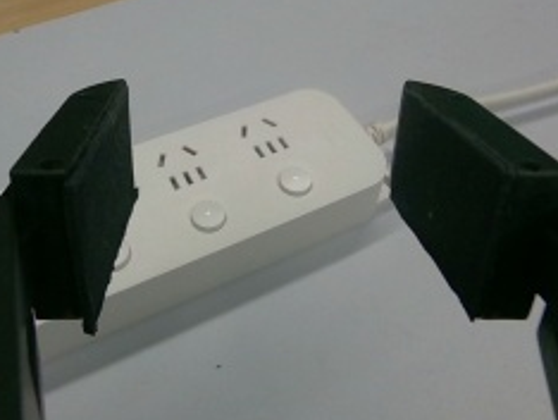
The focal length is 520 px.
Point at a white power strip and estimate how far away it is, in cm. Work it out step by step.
Position in the image: (258, 182)
Endpoints: (189, 127), (251, 269)
Apparent span = √((251 − 189)² + (269 − 127)²) = 155 px
Actual span ≈ 7.2 cm
Depth = focal length × actual span ÷ apparent span = 520 × 7.2 ÷ 155 = 24.2 cm
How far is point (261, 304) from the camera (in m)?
0.23
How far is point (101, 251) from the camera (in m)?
0.09
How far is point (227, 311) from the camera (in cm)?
22.3
